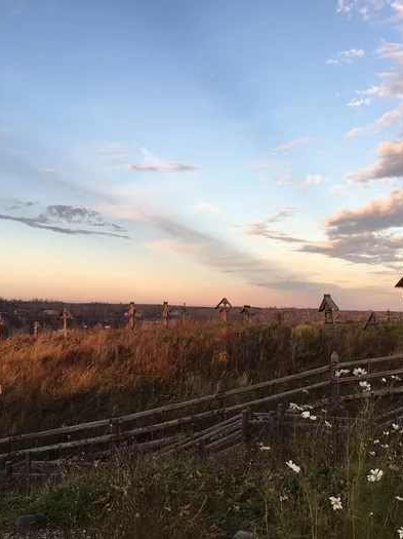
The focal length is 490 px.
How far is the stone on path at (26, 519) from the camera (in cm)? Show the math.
Opposite edges: (15, 522), (38, 519)
Actual span ≈ 24.8 cm
Span in pixels = √((38 - 15)² + (522 - 519)²) = 23 px
Distance = focal length × actual span / span in pixels = 490 × 24.8 / 23 = 528.3 cm
